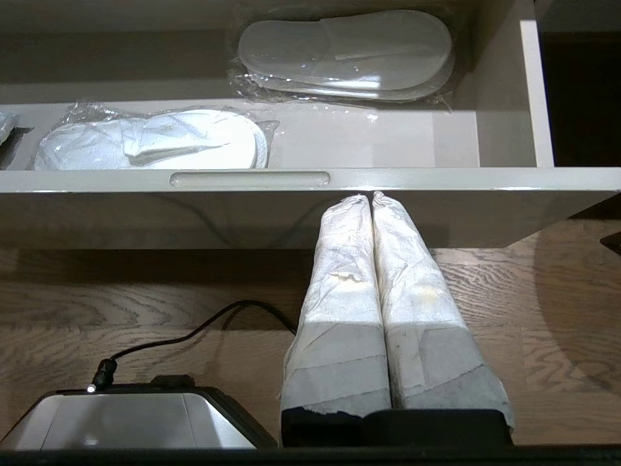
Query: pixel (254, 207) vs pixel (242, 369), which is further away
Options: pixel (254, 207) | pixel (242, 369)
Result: pixel (242, 369)
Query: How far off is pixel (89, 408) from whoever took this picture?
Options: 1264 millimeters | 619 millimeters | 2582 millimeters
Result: 619 millimeters
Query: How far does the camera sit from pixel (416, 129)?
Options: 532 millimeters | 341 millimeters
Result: 532 millimeters
